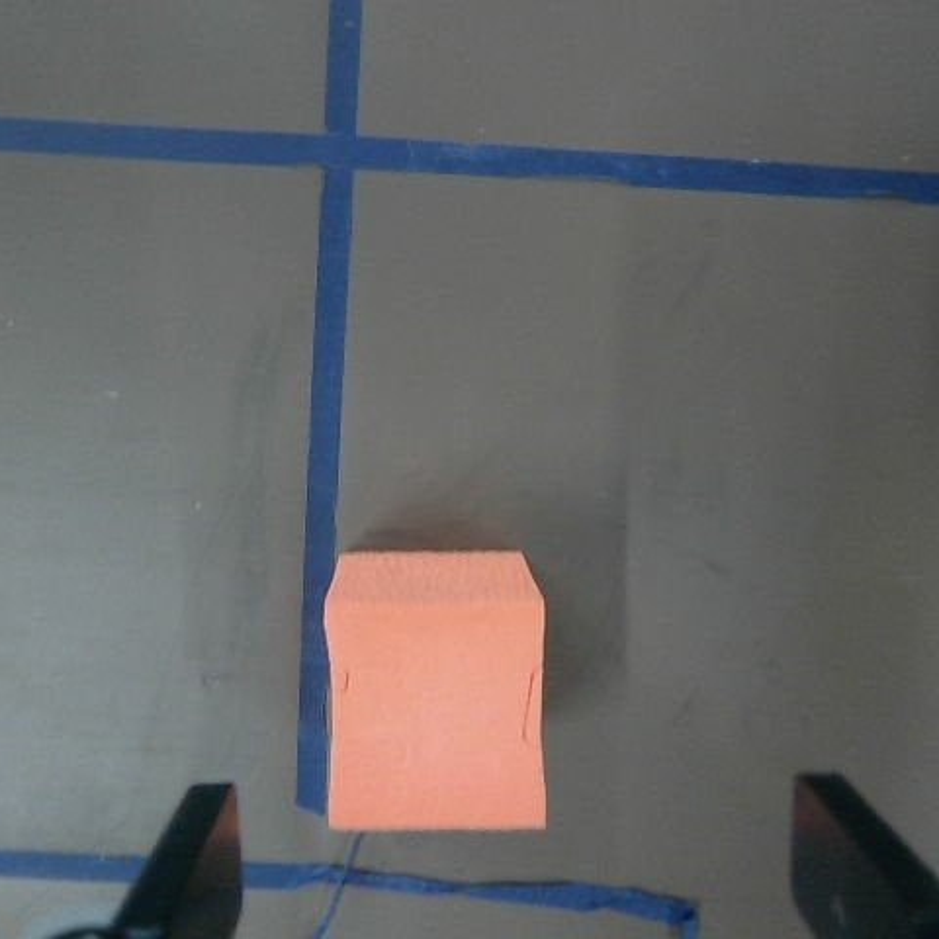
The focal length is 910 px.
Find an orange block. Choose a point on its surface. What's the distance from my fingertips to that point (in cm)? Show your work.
Where the fingertips would meet: pixel (509, 799), depth ≈ 16.0 cm
Orange block: pixel (435, 634), depth ≈ 24.4 cm
Forward = object depth - fingertip depth = 24.4 - 16.0 = 8.4 cm
Right of the fingertips ≈ -1.4 cm
Down from the fingertips ≈ -1.4 cm
Distance = sqrt(forward^2 + right^2 + down^2) = sqrt(8.4^2 + (-1.4)^2 + (-1.4)^2) = 8.6 cm
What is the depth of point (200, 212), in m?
0.281
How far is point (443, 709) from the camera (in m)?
0.247
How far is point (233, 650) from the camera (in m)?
0.300
